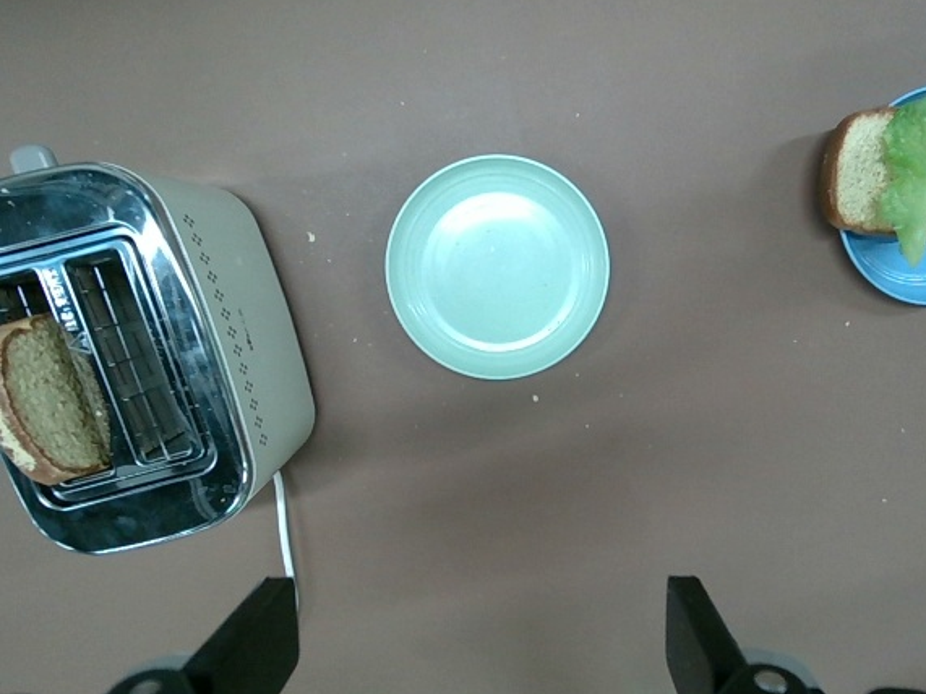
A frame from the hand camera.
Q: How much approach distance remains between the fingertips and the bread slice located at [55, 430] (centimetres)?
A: Counting only the direction the gripper points, the bread slice located at [55, 430] is ahead of the jaw tips by 22.2 cm.
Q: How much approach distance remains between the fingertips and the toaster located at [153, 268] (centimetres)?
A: Counting only the direction the gripper points, the toaster located at [153, 268] is ahead of the jaw tips by 23.5 cm.
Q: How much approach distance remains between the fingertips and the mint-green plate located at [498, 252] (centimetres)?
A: Counting only the direction the gripper points, the mint-green plate located at [498, 252] is ahead of the jaw tips by 42.3 cm.
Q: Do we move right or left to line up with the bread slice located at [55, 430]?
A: Measured against the claw, the bread slice located at [55, 430] lies left.
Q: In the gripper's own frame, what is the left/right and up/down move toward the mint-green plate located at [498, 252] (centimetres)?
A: The in-plane displacement from the gripper axis to the mint-green plate located at [498, 252] amounts to 1.4 cm left and 11.7 cm up.
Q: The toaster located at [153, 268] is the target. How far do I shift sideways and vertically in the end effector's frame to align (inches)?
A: To line the gripper up with the toaster located at [153, 268] in its own frame, it should move 8.8 in left and 3.7 in up.
